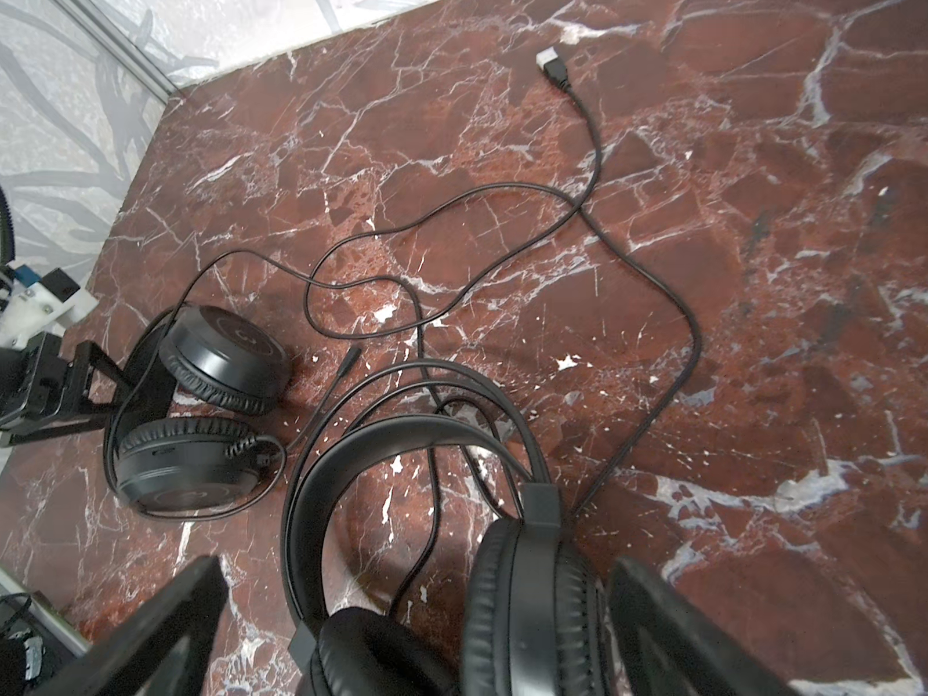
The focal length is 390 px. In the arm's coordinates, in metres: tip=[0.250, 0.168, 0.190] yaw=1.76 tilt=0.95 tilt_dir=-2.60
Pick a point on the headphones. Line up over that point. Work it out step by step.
Headphones: pixel (535, 634)
Going straight down, the gripper lands at: (497, 552)
Offset right in the picture ≈ 0.015 m
Offset up in the picture ≈ -0.025 m
Picture right, in the arm's axes = (cos(yaw), sin(yaw)) = (cos(1.76), sin(1.76)) = (-0.188, 0.982)
Picture up, in the arm's axes = (-sin(yaw), cos(yaw)) = (-0.982, -0.188)
Move = offset right × picture right + offset up × picture up = 0.015 × (-0.188, 0.982) + (-0.025) × (-0.982, -0.188) = (0.022, 0.019) m
Target = tip + move = (0.250, 0.168) + (0.022, 0.019) = (0.272, 0.187) m
Distance to move = √(0.022² + 0.019²) = 0.029 m
Lined up to begin with (within 0.02 m)? 0.029 ≥ 0.02, so no
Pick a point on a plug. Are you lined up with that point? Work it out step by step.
Plug: pixel (550, 64)
Going straight down, the gripper lands at: (497, 552)
Offset right in the picture ≈ 0.064 m
Offset up in the picture ≈ 0.364 m
Picture right, in the arm's axes = (cos(yaw), sin(yaw)) = (cos(1.76), sin(1.76)) = (-0.188, 0.982)
Picture up, in the arm's axes = (-sin(yaw), cos(yaw)) = (-0.982, -0.188)
Move = offset right × picture right + offset up × picture up = 0.064 × (-0.188, 0.982) + 0.364 × (-0.982, -0.188) = (-0.369, -0.006) m
Target = tip + move = (0.250, 0.168) + (-0.369, -0.006) = (-0.119, 0.162) m
Distance to move = √((-0.369)² + (-0.006)²) = 0.369 m
Lined up (within 0.02 m)? 0.369 ≥ 0.02, so no
